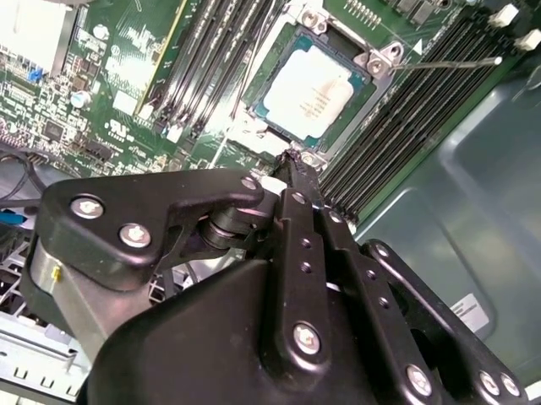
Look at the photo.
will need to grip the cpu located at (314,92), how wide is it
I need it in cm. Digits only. 4.4
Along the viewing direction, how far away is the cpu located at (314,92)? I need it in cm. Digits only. 19.9
